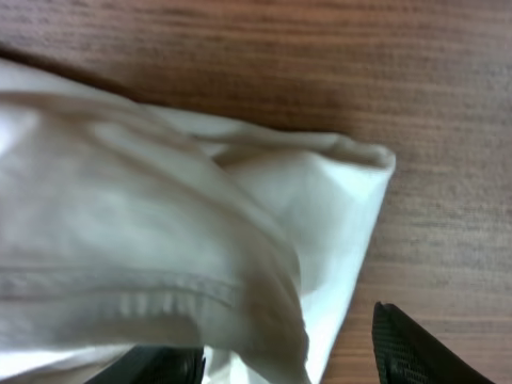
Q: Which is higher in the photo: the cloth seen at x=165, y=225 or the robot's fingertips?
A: the cloth seen at x=165, y=225
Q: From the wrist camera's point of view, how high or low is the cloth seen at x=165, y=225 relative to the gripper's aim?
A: 0.013 m up
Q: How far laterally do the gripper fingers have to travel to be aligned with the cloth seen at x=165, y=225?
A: 0.043 m left
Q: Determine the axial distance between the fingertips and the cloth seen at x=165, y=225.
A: 0.028 m
